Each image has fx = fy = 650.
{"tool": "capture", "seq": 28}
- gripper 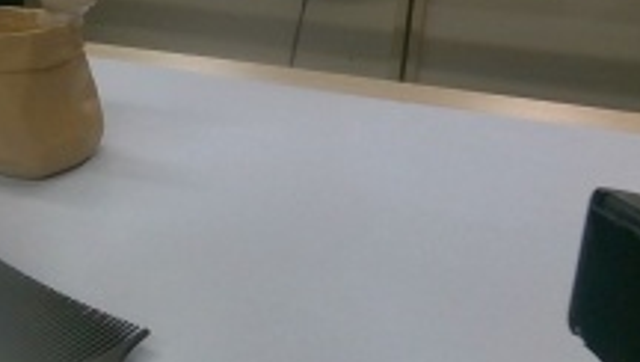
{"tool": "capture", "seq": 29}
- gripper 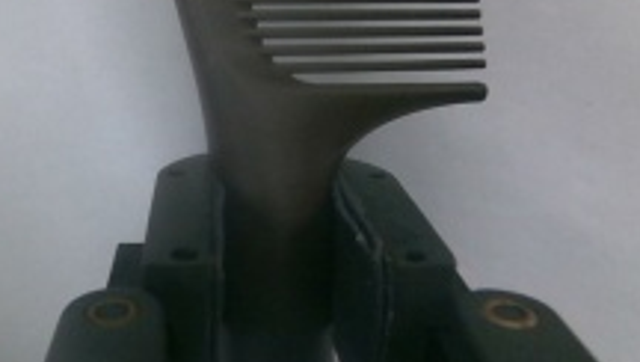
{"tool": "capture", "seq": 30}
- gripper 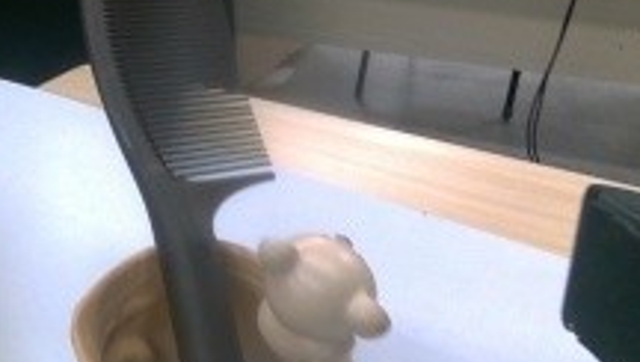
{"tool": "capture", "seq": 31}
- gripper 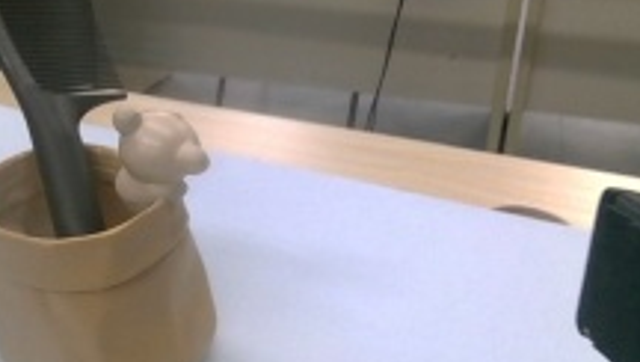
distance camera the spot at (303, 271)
11.9 inches
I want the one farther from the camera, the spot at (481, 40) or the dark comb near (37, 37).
the spot at (481, 40)
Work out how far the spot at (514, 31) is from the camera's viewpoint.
54.7 inches
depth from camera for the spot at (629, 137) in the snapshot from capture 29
6.0 inches
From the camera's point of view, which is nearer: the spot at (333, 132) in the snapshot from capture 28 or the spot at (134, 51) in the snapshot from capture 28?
the spot at (333, 132) in the snapshot from capture 28
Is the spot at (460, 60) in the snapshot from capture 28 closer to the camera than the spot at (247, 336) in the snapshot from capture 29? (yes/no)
no
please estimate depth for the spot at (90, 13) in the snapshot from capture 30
7.6 inches
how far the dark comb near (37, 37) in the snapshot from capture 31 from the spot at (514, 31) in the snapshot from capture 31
50.3 inches
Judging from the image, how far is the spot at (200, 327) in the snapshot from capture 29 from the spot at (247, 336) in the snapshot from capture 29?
0.6 inches
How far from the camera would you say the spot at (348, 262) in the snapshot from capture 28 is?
11.0 inches
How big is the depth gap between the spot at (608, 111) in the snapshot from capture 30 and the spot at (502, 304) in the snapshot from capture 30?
58.2 inches
